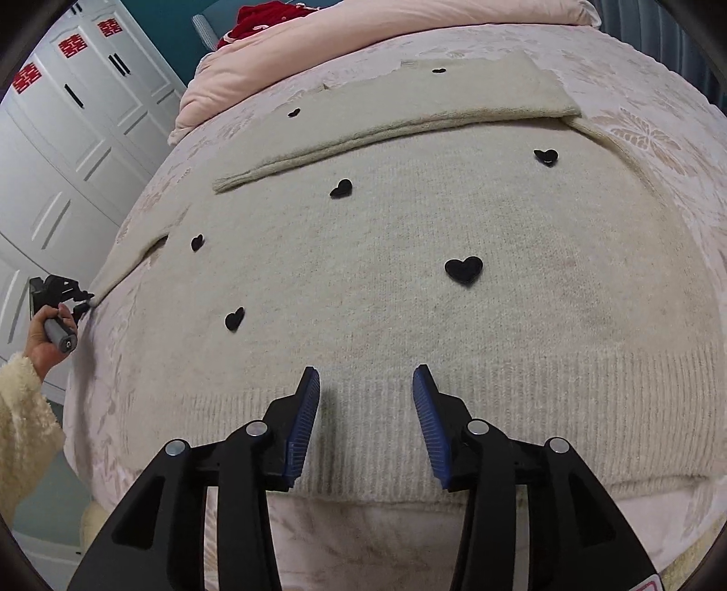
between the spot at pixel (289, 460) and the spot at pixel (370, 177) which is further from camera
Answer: spot at pixel (370, 177)
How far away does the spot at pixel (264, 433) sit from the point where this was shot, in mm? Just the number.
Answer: 74
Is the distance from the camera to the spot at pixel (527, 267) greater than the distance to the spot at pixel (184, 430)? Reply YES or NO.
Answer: NO
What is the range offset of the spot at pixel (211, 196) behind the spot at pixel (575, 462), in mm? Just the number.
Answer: 241
